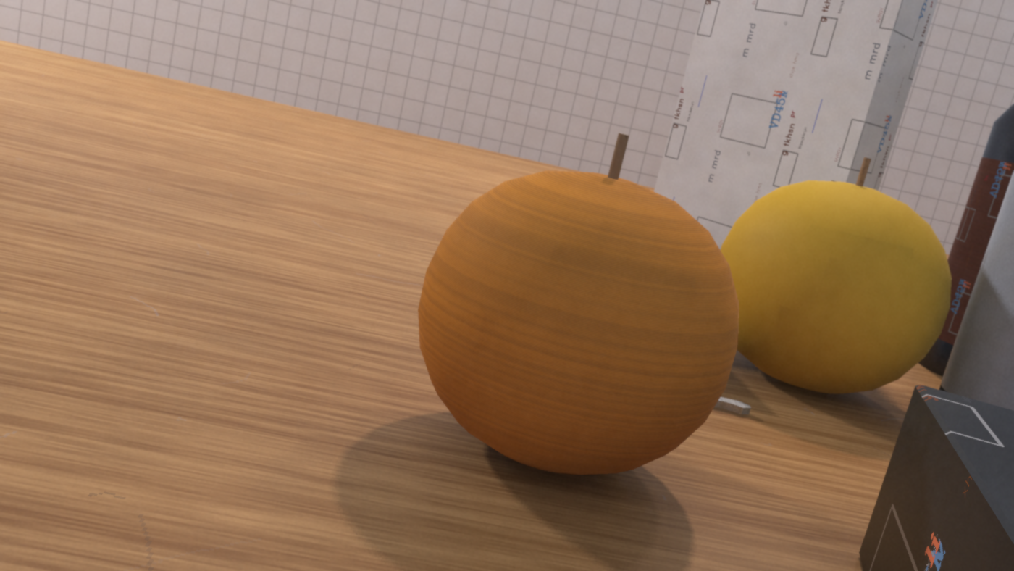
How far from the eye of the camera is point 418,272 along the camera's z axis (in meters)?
0.393

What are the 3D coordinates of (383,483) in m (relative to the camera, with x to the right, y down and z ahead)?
(-0.025, 0.041, 0.199)

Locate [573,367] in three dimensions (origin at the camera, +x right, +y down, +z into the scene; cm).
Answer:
(1.3, 1.6, 19.2)

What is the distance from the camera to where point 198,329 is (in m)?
0.266

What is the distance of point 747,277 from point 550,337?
0.159 meters

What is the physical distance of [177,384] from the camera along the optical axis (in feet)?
0.738

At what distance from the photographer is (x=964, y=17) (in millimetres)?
1014

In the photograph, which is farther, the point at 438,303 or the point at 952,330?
the point at 952,330

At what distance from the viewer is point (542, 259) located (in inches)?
7.65

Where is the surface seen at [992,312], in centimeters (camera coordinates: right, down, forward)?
(15.9, 0.9, 31.6)

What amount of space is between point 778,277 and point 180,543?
222mm

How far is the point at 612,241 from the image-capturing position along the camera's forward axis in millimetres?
196

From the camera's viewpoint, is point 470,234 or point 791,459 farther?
point 791,459

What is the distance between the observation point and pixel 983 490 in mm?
148

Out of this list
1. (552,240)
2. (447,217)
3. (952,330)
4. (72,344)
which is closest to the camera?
(552,240)

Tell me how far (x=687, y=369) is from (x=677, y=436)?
1.9cm

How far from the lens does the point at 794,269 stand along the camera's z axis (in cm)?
31.9

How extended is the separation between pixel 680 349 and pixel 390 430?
73mm

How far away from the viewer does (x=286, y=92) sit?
3.299 ft

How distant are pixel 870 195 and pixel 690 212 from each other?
0.131 meters

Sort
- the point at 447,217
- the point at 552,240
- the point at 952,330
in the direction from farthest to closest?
the point at 447,217 > the point at 952,330 > the point at 552,240

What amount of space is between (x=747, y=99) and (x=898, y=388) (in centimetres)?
14.3
